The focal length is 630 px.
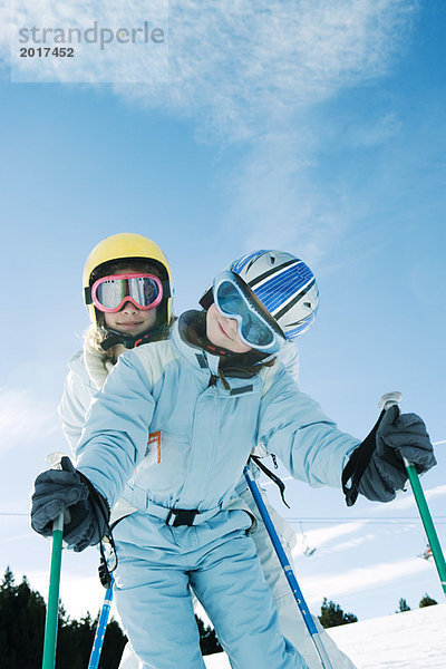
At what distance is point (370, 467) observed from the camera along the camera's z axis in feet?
7.96

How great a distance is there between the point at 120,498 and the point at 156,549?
360mm

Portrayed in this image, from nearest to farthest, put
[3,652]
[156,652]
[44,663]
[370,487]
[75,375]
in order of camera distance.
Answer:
[44,663] < [370,487] < [156,652] < [75,375] < [3,652]

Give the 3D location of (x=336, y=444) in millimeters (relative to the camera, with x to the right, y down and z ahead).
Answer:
(499, 484, 2762)

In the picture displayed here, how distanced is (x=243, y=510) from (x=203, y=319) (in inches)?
42.5

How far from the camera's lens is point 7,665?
21.3 m

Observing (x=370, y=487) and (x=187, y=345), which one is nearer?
(x=370, y=487)

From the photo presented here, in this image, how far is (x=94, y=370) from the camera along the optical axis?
4066mm

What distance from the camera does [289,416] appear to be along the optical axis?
3.18 m

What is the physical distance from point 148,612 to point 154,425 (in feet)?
2.85

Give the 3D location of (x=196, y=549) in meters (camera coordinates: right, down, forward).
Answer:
(-0.13, 1.07, 3.13)

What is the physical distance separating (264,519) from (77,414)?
1.53 meters

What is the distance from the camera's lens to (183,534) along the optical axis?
3146 mm

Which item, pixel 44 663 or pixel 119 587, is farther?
pixel 119 587

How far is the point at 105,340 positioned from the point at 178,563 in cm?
171

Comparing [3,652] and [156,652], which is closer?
[156,652]

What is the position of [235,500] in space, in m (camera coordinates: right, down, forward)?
(0.07, 0.92, 3.48)

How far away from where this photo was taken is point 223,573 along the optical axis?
10.2 feet

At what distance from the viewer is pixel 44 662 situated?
1.86 m

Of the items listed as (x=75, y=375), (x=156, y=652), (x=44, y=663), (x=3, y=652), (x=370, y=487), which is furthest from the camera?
(x=3, y=652)

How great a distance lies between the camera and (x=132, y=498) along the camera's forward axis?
3238mm

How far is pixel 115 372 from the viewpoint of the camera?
3.11 m

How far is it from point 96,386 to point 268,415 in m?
1.38
